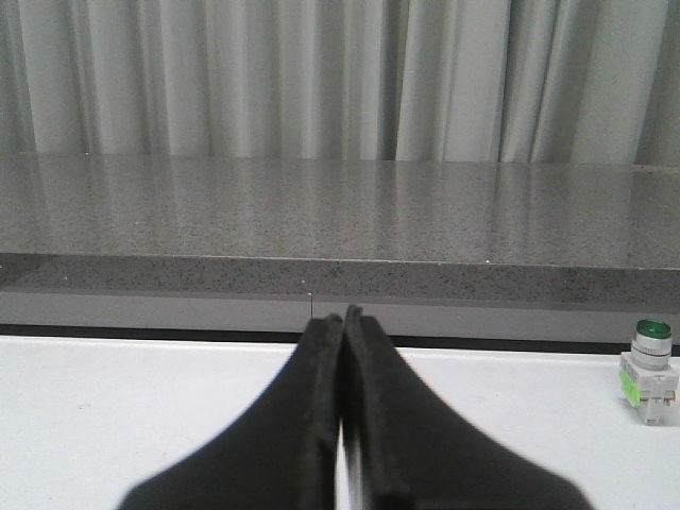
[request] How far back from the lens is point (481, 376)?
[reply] About 497 mm
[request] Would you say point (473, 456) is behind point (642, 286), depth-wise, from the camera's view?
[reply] No
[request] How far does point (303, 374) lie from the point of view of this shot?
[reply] About 93 mm
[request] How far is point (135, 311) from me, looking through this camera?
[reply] About 559 mm
